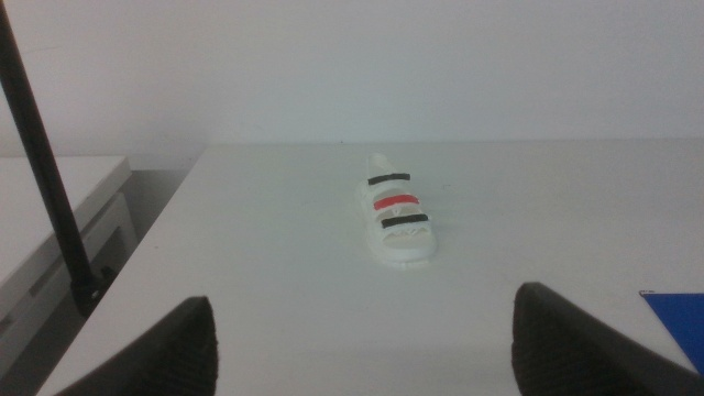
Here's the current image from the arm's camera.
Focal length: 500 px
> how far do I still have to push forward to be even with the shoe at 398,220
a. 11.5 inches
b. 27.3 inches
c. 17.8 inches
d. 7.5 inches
a
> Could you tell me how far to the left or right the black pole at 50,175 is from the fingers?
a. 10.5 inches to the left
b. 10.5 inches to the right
a
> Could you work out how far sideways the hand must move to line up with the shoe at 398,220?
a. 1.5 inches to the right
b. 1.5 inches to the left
a
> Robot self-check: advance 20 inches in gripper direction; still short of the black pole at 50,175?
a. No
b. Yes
a
